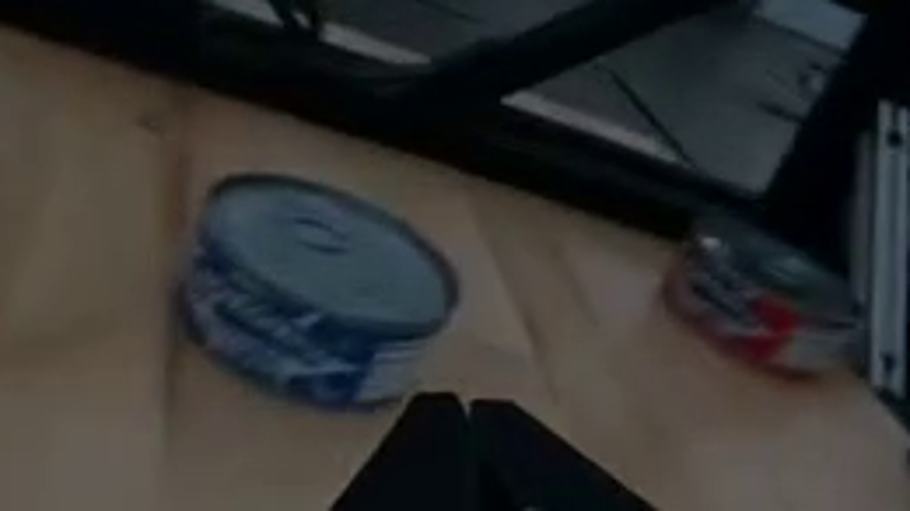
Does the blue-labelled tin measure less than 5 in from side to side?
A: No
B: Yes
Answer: B
